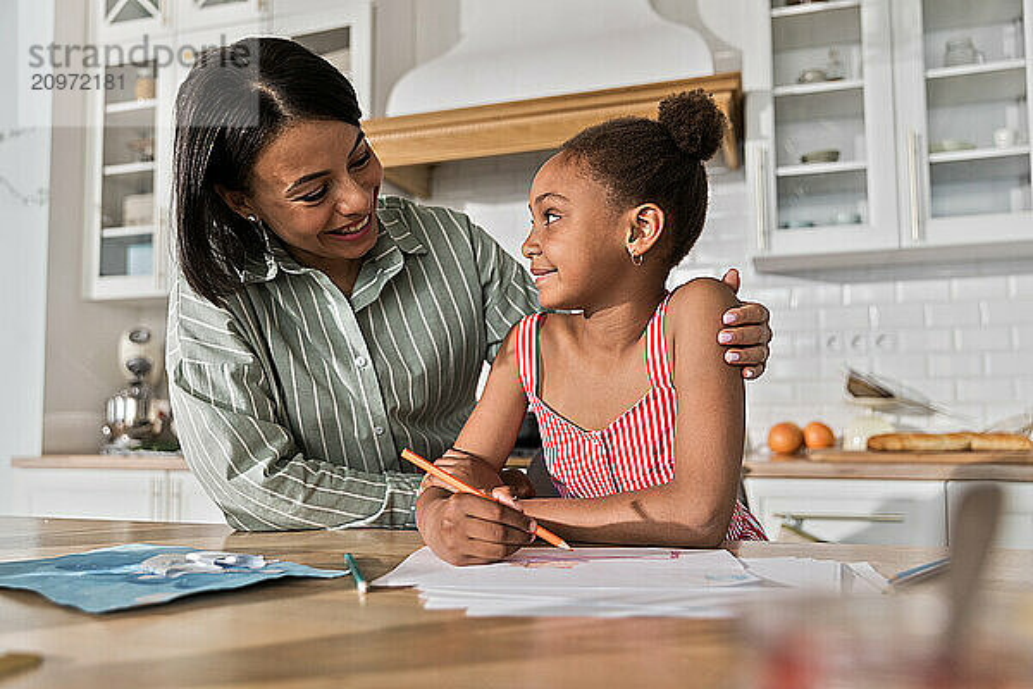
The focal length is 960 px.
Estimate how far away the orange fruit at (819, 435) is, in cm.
269.3
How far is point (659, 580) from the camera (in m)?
0.675
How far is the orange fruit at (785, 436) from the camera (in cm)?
268.6
